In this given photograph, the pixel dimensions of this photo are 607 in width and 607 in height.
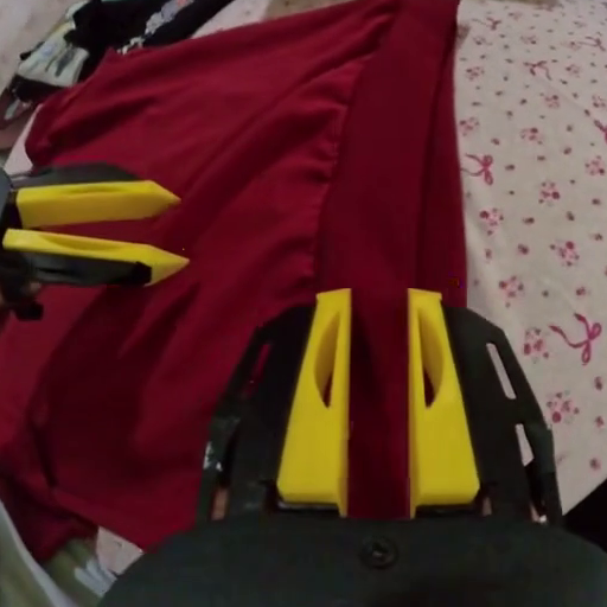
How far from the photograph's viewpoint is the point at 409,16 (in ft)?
0.743

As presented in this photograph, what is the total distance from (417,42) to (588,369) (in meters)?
0.286

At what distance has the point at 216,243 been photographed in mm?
234

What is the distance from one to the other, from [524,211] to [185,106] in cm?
35.2

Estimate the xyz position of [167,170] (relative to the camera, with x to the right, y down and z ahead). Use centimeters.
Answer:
(-13.4, -12.4, 29.4)

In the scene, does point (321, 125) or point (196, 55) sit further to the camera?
point (196, 55)

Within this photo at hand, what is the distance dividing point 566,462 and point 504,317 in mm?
93

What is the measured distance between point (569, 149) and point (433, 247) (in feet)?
0.457

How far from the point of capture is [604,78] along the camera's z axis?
0.171 m

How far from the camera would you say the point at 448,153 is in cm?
19.1

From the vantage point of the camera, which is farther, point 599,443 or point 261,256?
point 261,256

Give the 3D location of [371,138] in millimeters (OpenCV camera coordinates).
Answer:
(43, -114, 207)

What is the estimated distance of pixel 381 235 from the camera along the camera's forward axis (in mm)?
187

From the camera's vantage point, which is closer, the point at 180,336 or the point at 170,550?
the point at 170,550

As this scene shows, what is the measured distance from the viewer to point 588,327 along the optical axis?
14.3cm

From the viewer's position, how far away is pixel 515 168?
0.184m

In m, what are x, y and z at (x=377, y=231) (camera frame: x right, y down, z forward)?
(0.043, -0.042, 0.188)

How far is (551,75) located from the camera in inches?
7.51

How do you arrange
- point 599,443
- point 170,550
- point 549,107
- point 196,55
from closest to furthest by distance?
point 170,550 < point 599,443 < point 549,107 < point 196,55

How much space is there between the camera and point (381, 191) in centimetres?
19.4

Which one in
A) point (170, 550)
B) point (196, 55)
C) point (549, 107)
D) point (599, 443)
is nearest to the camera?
point (170, 550)

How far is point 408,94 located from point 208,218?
176mm

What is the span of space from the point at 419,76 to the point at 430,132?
6.0cm
